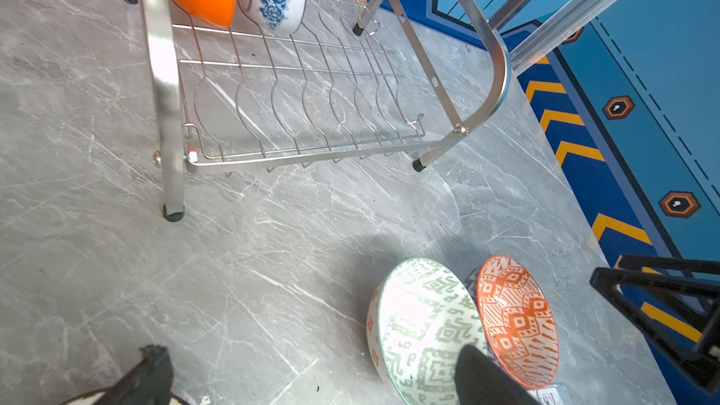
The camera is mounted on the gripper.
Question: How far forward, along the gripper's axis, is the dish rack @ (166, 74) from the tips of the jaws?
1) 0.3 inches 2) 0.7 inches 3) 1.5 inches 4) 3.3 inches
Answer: 4) 3.3 inches

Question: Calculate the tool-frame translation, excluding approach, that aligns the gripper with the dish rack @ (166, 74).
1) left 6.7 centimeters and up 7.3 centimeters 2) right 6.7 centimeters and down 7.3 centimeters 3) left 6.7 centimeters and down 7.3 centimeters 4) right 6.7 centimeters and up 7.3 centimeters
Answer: 1) left 6.7 centimeters and up 7.3 centimeters

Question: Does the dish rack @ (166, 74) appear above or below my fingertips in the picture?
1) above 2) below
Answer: 1) above

